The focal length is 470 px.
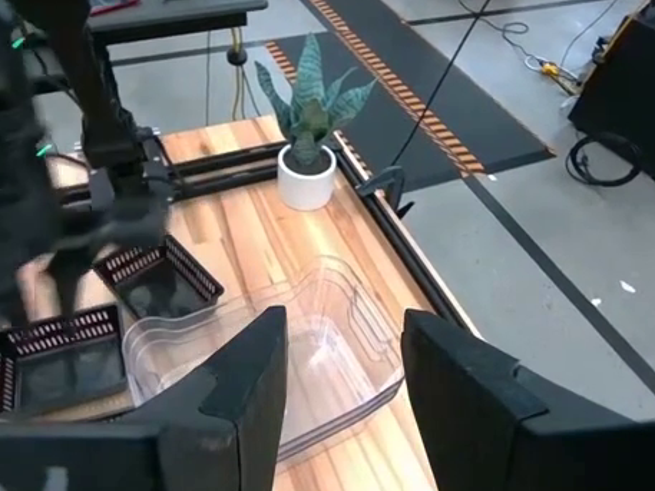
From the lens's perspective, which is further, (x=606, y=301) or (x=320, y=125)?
(x=606, y=301)

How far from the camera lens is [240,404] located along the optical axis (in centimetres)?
6.1

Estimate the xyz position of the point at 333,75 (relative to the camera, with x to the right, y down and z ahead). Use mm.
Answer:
(30, -1006, 2733)

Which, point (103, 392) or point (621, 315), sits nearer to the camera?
point (103, 392)

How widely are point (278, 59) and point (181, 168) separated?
2205mm

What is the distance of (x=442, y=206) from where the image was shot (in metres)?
2.085

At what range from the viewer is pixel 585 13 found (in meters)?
3.665

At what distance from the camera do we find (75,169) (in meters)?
0.810

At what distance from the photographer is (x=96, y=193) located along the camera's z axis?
29.40 inches

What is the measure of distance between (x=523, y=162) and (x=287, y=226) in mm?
1932

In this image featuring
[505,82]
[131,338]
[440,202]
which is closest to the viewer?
[131,338]

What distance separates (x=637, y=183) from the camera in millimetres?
2322

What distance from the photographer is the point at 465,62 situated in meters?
3.001

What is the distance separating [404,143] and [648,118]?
1151mm

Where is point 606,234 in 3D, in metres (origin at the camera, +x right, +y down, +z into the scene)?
(1.213, -0.050, 2.064)

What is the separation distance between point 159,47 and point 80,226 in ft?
8.911

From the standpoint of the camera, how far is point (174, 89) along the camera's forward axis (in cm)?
235.5

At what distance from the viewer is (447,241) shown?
1948 mm

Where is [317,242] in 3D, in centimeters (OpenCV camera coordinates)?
(-1.7, -0.5, 75.6)

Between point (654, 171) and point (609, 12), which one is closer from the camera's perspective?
point (654, 171)

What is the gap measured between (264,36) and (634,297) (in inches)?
98.48

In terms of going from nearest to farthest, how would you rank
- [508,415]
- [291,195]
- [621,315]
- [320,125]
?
1. [508,415]
2. [320,125]
3. [291,195]
4. [621,315]

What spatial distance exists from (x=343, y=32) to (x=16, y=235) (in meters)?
3.229
